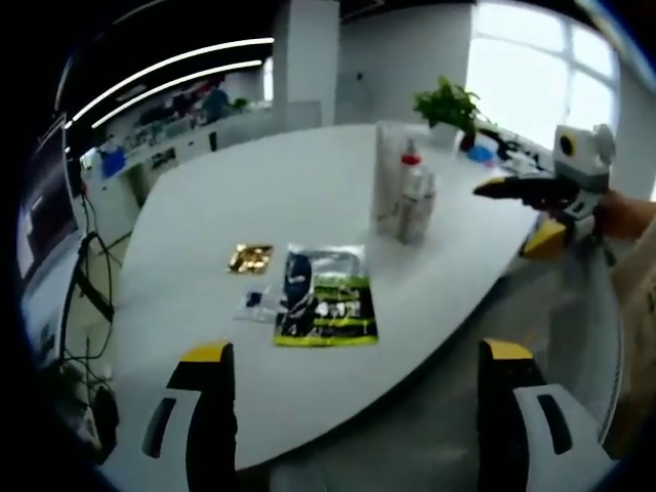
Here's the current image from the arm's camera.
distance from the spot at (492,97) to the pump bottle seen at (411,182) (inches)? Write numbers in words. ninety inches
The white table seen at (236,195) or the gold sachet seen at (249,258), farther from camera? the white table
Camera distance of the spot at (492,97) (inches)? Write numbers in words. fifty-five inches
